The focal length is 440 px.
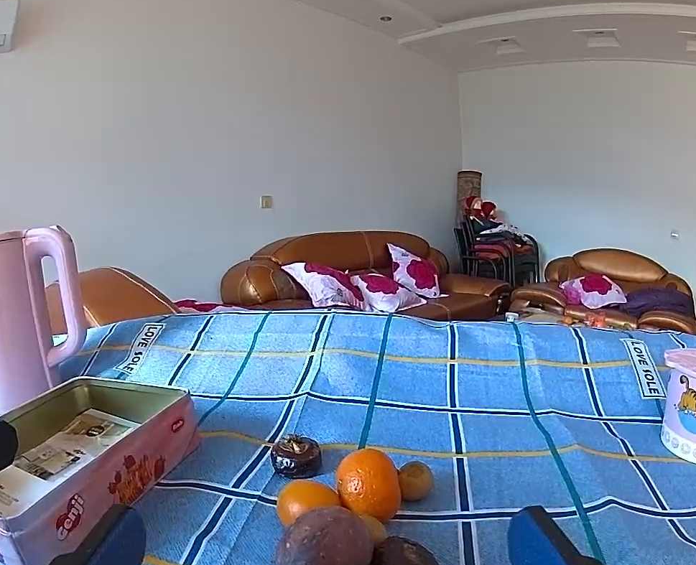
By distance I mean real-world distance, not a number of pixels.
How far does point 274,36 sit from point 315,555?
3.46 metres

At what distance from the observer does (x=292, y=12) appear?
9.917 ft

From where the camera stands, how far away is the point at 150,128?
2.37 metres

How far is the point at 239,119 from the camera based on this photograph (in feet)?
9.20

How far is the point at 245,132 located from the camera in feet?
9.32

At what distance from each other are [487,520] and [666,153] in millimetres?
4406

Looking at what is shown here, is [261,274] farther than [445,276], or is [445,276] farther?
[445,276]

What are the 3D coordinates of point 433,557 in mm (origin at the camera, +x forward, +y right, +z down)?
(187, 45, 135)

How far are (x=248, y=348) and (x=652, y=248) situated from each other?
13.542ft

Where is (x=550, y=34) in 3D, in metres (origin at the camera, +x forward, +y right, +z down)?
(3.279, 1.819, -2.373)

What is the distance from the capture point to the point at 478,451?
32.1 cm

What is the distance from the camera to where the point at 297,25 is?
10.067 ft

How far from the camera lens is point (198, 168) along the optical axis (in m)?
2.62

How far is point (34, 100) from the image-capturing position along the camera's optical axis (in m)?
1.84

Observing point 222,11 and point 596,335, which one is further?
point 222,11

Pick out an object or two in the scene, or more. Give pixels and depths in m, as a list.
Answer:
- small tan fruit (414, 480): 0.259 m
- mangosteen (296, 455): 0.293 m
- blue checked tablecloth (535, 461): 0.296 m
- brown-purple fruit (325, 548): 0.165 m

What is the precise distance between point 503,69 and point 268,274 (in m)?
3.58
